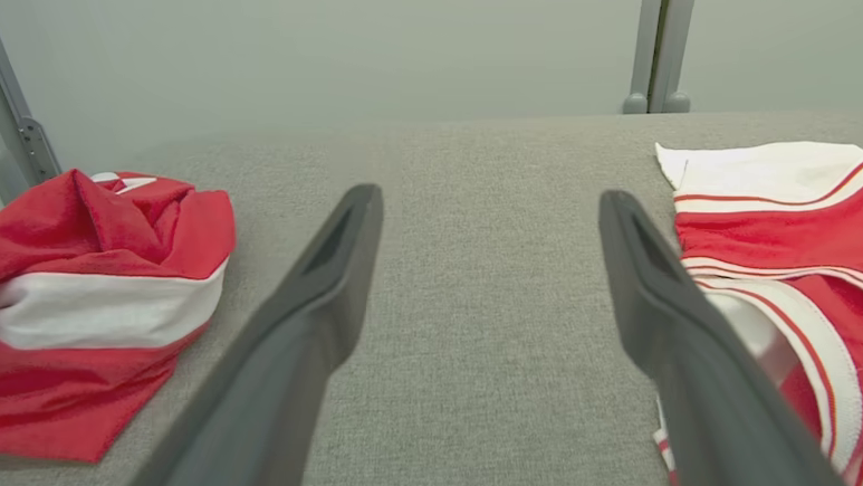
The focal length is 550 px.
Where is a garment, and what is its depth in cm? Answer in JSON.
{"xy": [54, 310], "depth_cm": 22.0}
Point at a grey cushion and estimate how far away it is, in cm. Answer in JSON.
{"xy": [486, 483], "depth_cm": 21.5}
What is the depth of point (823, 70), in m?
0.881
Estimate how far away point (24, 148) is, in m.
0.862
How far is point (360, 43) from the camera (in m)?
0.830
